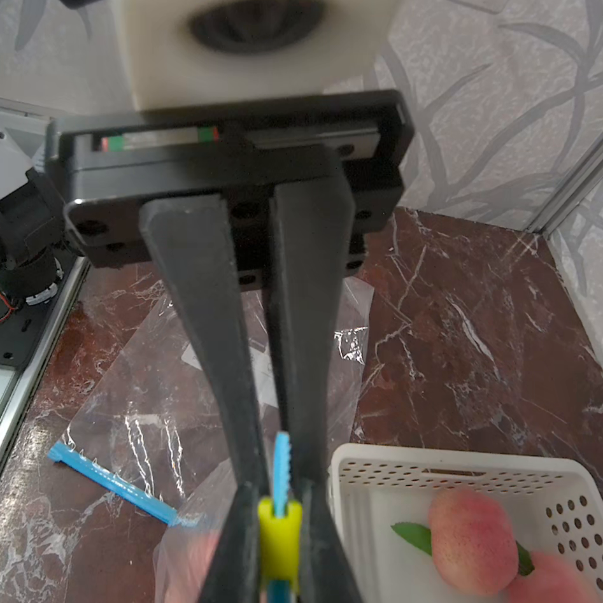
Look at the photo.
the peach near (x=469, y=520) how wide
[inches]
The peach near (x=469, y=520): about 2.7 inches.
